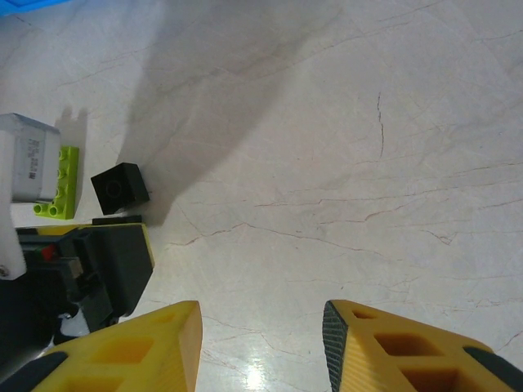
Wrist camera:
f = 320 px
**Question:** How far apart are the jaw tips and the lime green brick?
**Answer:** about 24.6 centimeters

